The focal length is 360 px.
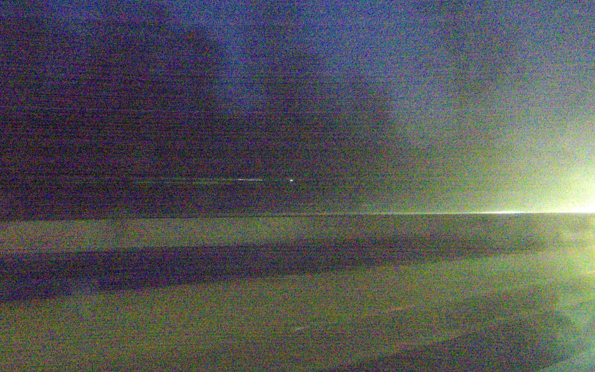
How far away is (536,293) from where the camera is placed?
17.2 feet

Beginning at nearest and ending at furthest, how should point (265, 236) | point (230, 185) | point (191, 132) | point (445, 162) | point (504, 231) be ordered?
point (265, 236) < point (504, 231) < point (191, 132) < point (230, 185) < point (445, 162)

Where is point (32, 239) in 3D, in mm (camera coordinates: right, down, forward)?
(-2781, 538, 3738)

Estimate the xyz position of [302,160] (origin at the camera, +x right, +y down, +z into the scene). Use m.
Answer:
(0.55, -2.89, 42.13)

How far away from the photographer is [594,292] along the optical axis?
20.0 feet

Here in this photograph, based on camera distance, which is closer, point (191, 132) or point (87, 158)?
point (87, 158)

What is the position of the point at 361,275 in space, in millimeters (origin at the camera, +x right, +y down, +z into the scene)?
(646, 869, 3639)

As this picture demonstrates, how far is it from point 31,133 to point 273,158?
68.0ft

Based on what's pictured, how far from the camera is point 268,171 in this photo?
38.2 m

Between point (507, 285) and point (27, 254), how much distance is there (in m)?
5.90

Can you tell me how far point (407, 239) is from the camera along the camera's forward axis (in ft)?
21.3

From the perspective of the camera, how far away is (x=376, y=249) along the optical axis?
610 centimetres

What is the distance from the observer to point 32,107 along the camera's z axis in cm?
2248

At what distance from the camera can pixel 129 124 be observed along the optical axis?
3015 cm

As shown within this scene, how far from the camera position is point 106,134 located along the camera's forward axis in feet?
80.3

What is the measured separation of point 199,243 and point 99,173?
3359 centimetres

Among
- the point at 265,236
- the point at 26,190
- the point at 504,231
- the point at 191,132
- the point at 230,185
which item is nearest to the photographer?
the point at 265,236

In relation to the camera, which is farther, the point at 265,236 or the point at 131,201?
the point at 131,201

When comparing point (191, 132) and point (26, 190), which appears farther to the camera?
point (191, 132)

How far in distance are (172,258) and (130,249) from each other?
490mm

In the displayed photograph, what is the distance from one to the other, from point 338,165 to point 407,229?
1287 inches

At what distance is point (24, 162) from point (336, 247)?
27365 millimetres

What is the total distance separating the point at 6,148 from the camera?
89.1 ft
